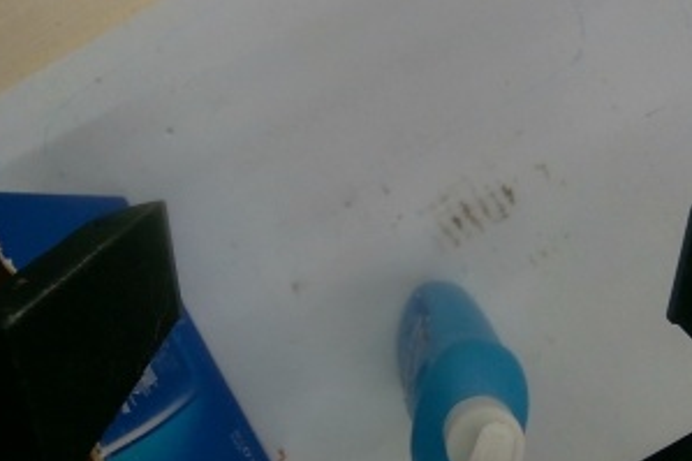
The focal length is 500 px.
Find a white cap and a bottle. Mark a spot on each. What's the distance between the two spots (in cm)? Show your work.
White cap: pixel (482, 432), depth ~ 19.8 cm
Bottle: pixel (464, 378), depth ~ 22.6 cm
Offset across the image ~ 1.1 cm
Depth offset = 22.6 - 19.8 = 2.8 cm
Straight-line distance = sqrt(offset across the image**2 + depth offset**2) = sqrt(1.1**2 + 2.8**2) = 3.0 cm
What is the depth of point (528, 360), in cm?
39.4
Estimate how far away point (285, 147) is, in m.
0.390
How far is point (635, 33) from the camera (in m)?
0.388
